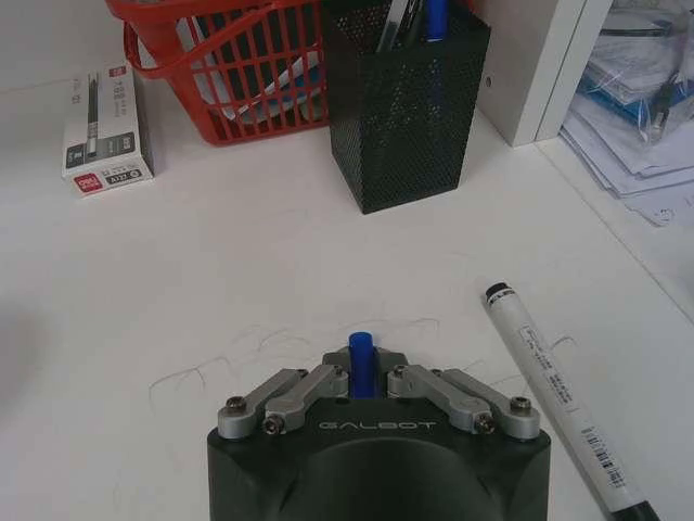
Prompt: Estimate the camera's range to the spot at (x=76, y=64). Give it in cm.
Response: 40.9

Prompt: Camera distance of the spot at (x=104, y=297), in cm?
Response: 26.3

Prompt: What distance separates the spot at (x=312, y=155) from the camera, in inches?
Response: 13.0

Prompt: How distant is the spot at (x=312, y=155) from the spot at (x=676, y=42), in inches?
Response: 10.7

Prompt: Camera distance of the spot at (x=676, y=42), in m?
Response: 0.304

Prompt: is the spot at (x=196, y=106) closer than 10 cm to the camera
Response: No.

